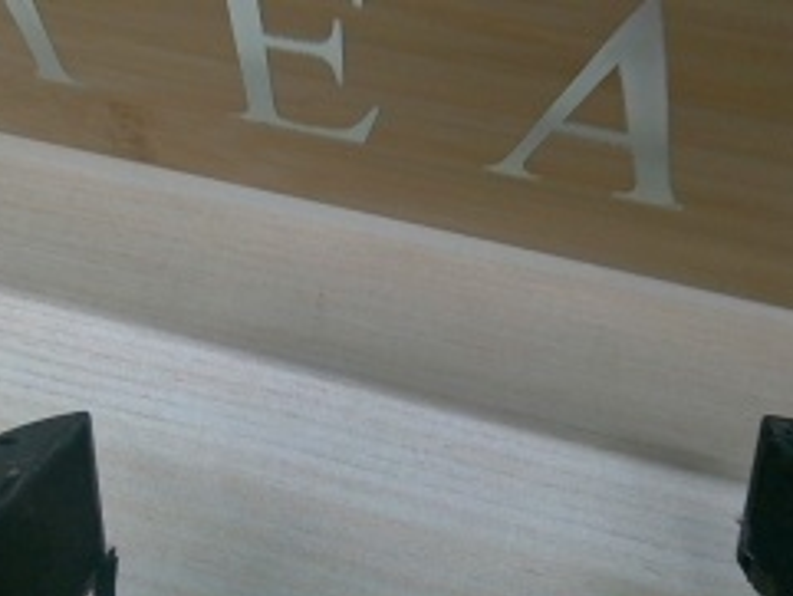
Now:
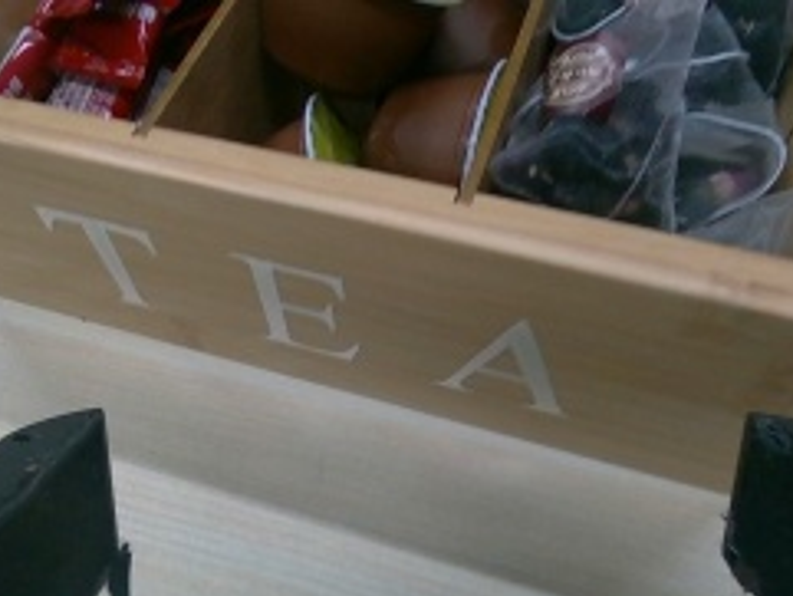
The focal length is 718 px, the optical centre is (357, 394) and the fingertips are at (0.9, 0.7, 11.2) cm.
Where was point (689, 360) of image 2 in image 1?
out of view
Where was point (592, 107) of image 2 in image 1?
out of view
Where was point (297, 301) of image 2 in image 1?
[289, 26]
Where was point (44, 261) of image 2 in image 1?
out of view
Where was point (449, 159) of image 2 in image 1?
out of view
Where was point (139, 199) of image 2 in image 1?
out of view
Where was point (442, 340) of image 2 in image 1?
[508, 73]
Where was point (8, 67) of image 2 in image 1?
out of view
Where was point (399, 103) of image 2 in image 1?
out of view
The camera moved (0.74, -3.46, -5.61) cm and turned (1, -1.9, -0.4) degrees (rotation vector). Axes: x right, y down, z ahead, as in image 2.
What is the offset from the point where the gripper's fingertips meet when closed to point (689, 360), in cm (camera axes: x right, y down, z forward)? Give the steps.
Same point in image 1: out of view, so can't triangulate
Depth ≈ 14.2 cm
Right of the camera = (x − centre x) × depth / focal length = (689 − 357) × 14.2 / 718 = 6.6 cm
Down from the camera = (y − centre y) × depth / focal length = (360 − 394) × 14.2 / 718 = -0.7 cm
Offset = (right, down, depth) − fingertips = (6.6, -0.7, 14.2) − (0.9, 0.7, 11.2) = (5.7, -1.4, 3.0) cm
Is that point where the fingertips would close? no
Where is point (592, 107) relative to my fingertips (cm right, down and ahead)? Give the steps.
Same point in image 1: out of view, so can't triangulate
Depth ≈ 14.2 cm
Right of the camera = (x − centre x) × depth / focal length = (592 − 357) × 14.2 / 718 = 4.6 cm
Down from the camera = (y − centre y) × depth / focal length = (107 − 394) × 14.2 / 718 = -5.7 cm
Offset = (right, down, depth) − fingertips = (4.6, -5.7, 14.2) − (0.9, 0.7, 11.2) = (3.7, -6.4, 3.0) cm
Is that point where the fingertips would close? no
